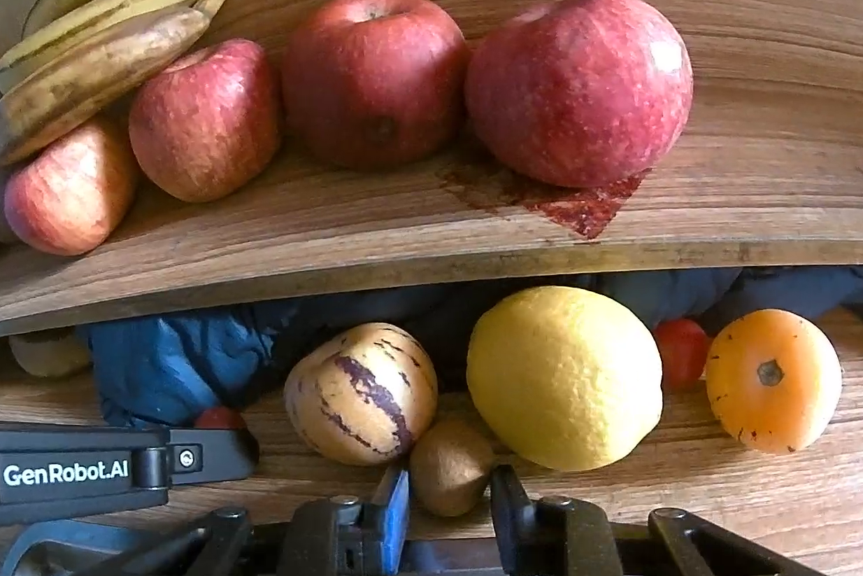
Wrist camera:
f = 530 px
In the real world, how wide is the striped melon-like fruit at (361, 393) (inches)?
roughly 1.9 in
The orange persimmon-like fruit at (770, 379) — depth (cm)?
13.9 cm or so.
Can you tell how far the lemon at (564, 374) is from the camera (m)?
0.141 m from the camera.
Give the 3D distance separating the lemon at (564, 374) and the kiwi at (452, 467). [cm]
4.4 cm
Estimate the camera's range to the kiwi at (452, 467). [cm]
15.4 cm, roughly.
